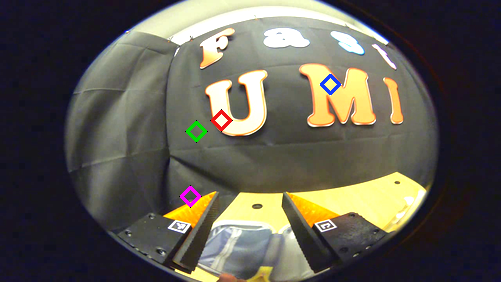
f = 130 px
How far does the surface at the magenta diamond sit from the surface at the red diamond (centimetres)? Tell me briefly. The distance is about 58.7 centimeters.
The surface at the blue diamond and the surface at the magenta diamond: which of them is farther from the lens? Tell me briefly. My answer is the surface at the magenta diamond.
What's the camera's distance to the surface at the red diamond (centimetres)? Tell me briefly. I'd say 61.4 centimeters.
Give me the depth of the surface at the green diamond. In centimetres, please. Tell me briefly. It's 66.7 centimeters away.
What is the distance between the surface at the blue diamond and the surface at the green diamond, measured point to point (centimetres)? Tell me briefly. About 74.1 centimeters.
